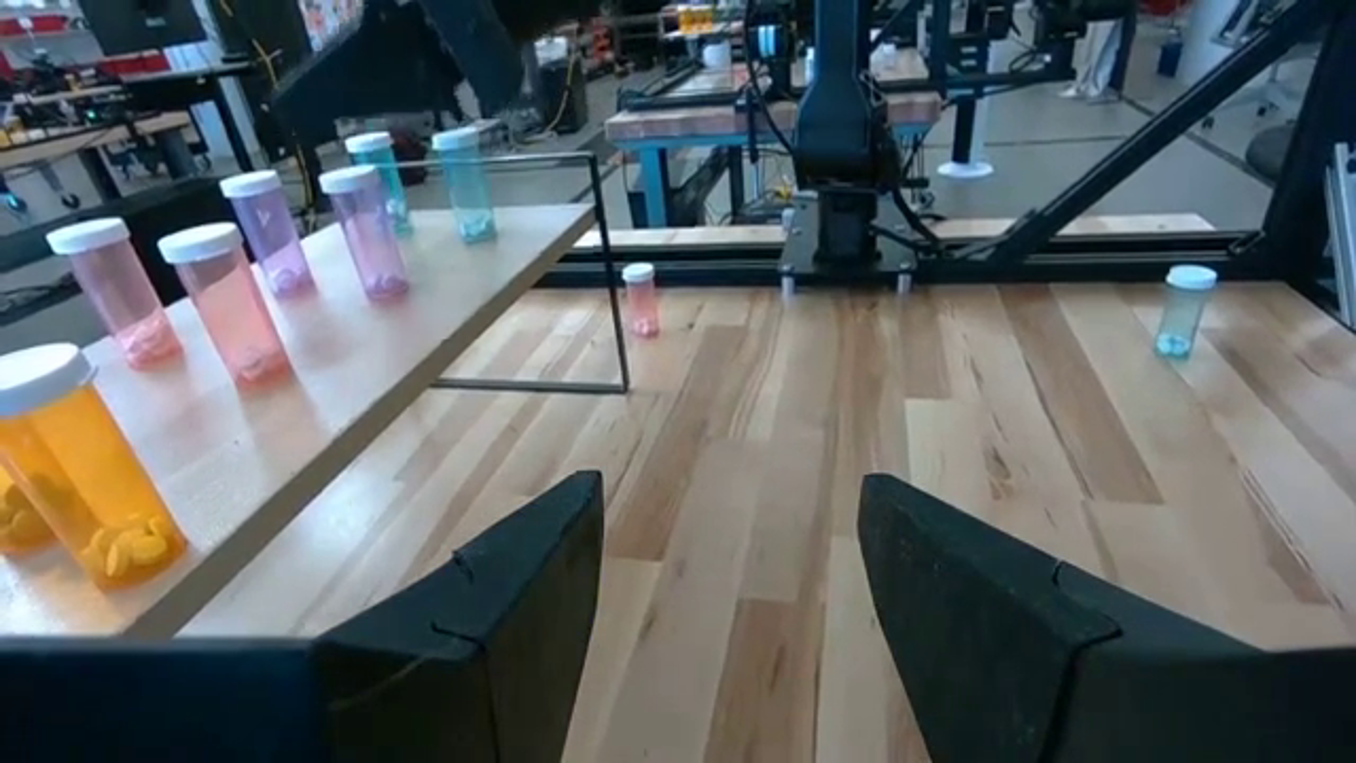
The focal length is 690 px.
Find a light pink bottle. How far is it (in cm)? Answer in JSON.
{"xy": [92, 242], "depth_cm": 28.1}
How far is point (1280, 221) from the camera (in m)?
0.551
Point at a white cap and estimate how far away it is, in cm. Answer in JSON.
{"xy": [45, 371], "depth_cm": 16.4}
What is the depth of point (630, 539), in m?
0.394
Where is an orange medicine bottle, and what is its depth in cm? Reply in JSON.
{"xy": [68, 456], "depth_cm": 17.1}
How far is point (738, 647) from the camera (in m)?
0.323
